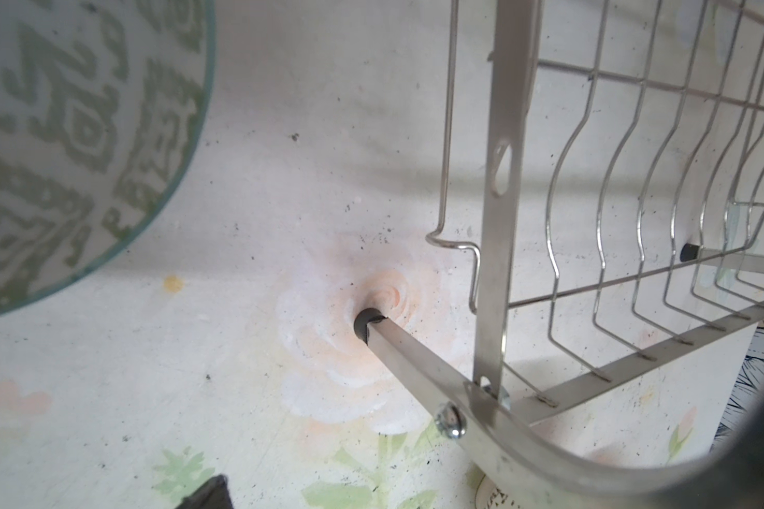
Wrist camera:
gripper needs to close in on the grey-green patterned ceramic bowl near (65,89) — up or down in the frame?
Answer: up
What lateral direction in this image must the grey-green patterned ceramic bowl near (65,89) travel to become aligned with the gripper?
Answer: right
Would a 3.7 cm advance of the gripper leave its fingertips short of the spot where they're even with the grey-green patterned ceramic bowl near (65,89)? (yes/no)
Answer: Yes
